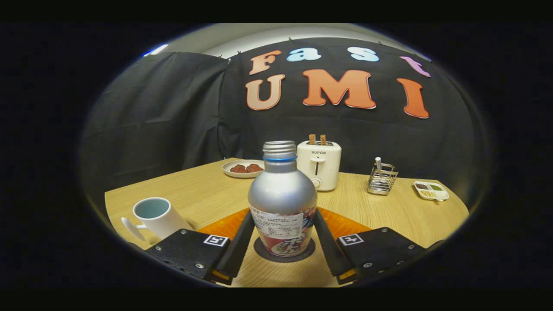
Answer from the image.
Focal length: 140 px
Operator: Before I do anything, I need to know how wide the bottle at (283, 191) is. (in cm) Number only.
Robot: 5.9
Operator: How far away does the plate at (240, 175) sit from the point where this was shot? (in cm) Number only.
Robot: 49.8
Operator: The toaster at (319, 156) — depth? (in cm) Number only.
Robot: 38.8
